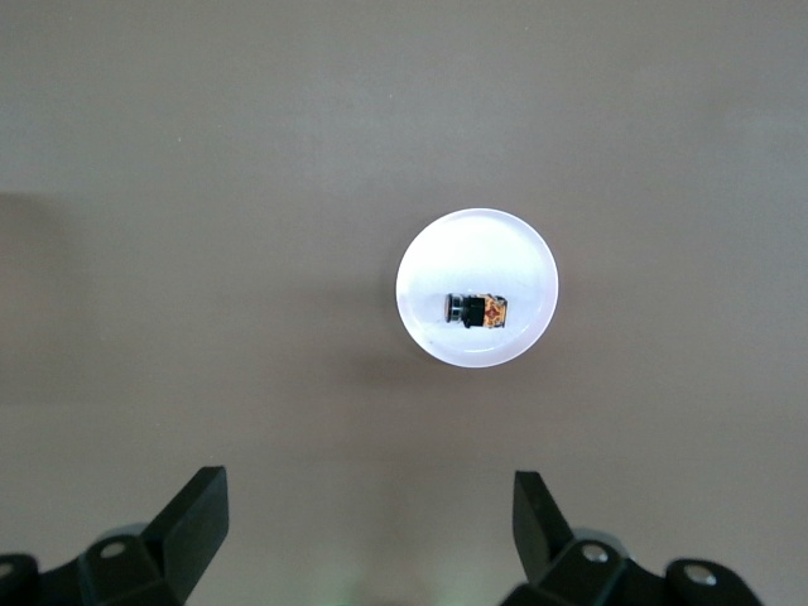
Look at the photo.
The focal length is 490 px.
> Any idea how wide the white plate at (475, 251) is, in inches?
Approx. 7.2in
